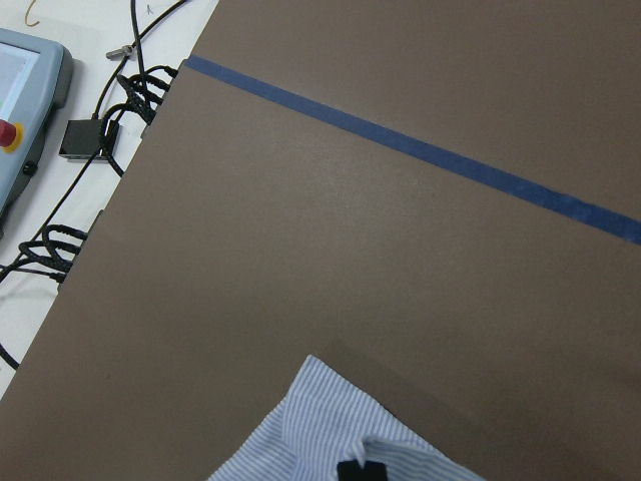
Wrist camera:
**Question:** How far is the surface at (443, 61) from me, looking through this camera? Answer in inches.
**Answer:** 10.5 in

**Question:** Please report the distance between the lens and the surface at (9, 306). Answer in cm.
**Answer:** 51.8 cm

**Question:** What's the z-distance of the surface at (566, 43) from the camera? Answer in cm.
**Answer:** 24.1 cm

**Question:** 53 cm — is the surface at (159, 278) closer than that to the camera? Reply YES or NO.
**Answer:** YES

